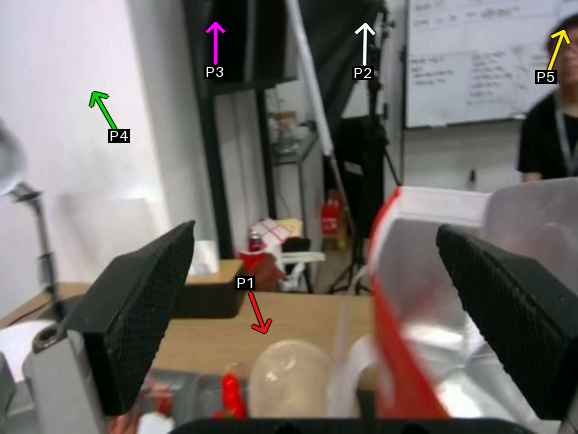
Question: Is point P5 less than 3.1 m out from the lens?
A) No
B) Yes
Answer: B

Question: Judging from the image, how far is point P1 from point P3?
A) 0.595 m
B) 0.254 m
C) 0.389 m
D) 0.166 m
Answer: A

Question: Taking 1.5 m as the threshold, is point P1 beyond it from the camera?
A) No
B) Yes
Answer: A

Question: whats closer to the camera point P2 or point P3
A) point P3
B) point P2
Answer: A

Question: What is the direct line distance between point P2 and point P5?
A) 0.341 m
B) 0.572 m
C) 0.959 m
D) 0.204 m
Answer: C

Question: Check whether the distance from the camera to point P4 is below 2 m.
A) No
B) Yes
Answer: B

